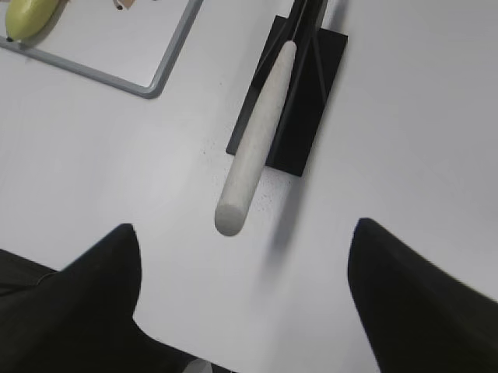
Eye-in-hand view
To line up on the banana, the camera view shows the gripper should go up.
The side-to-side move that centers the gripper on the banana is 209 mm to the left.
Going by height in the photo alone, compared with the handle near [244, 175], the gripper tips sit lower.
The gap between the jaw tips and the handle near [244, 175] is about 100 mm.
